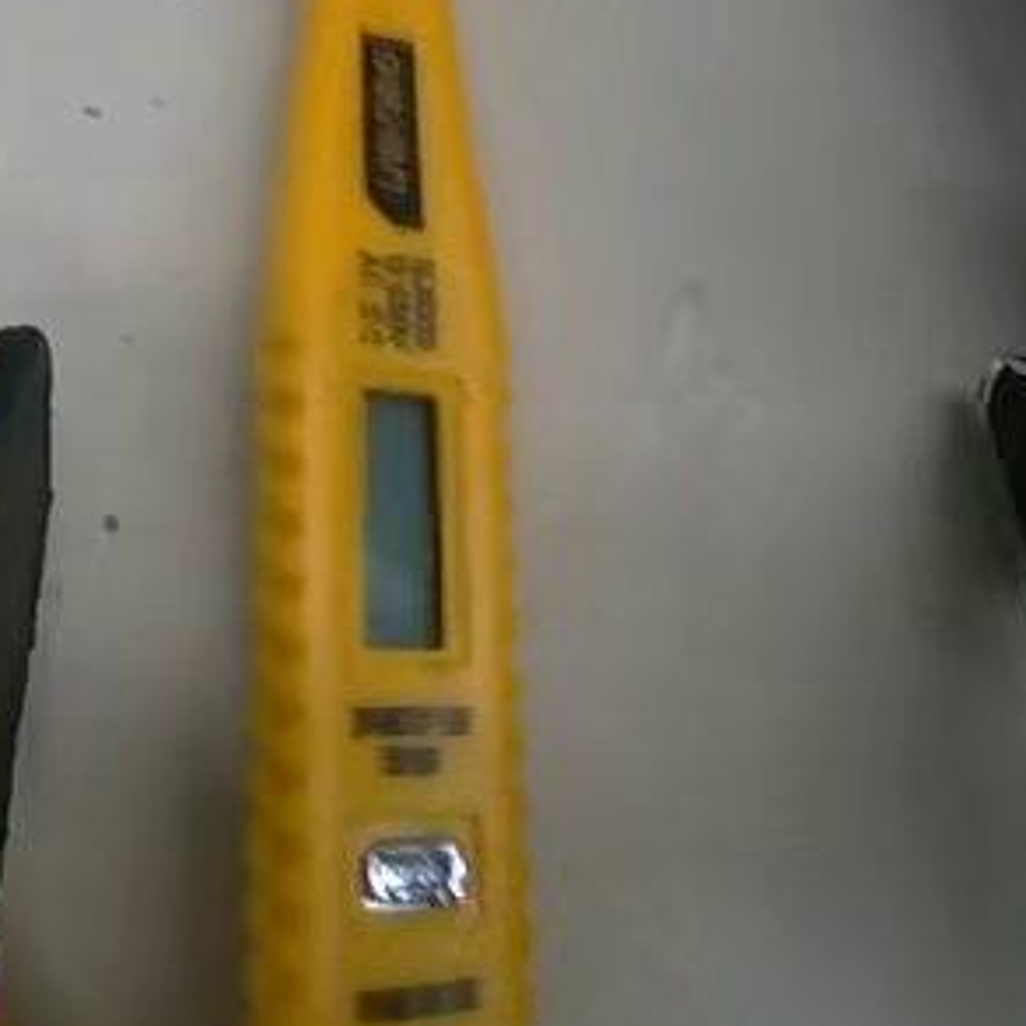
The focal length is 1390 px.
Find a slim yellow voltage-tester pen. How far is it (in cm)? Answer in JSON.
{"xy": [386, 523], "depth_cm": 9.0}
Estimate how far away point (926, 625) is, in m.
0.10
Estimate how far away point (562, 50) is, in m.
0.11
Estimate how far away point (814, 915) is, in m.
0.09
